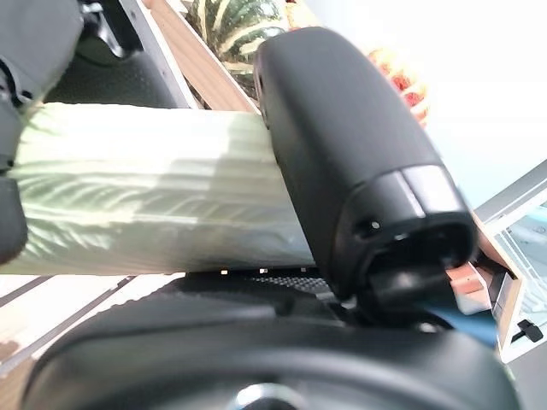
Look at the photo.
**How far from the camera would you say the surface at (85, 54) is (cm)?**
~14.0cm

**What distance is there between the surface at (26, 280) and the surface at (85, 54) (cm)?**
~35.9cm

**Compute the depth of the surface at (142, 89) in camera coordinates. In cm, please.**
~15.5cm

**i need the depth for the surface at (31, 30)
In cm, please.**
~9.6cm

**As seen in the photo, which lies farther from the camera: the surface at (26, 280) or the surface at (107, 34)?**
the surface at (26, 280)

